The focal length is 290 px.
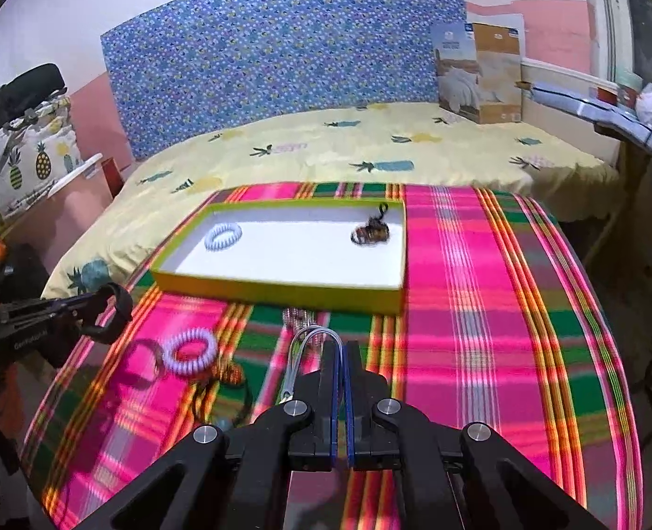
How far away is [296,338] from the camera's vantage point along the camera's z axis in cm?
23.5

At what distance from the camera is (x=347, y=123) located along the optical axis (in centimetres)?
115.9

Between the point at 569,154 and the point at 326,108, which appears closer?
the point at 569,154

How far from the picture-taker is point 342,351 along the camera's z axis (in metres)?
0.114

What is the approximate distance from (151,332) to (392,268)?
0.261 meters

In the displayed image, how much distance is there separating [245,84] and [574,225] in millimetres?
1519

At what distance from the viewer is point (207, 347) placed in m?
0.235

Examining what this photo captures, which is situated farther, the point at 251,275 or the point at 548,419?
the point at 251,275

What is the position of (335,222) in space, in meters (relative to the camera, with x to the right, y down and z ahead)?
(0.012, -0.055, 0.367)

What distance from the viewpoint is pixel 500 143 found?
84.2 centimetres

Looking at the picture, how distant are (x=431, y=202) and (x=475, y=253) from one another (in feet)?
0.394

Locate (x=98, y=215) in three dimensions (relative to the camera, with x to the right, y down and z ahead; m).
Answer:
(-0.938, -0.214, 0.901)

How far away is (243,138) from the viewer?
1.135 m

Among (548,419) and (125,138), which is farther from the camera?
(125,138)

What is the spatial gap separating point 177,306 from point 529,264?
391 millimetres

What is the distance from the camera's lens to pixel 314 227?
1.196ft

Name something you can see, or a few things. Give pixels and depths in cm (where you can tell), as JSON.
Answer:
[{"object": "plaid cloth", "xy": [480, 314], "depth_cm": 22.6}, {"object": "tray", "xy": [283, 293], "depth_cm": 25.5}, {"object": "thin clear-and-silver wire bracelet", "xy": [302, 341]}]

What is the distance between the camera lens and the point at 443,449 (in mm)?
60
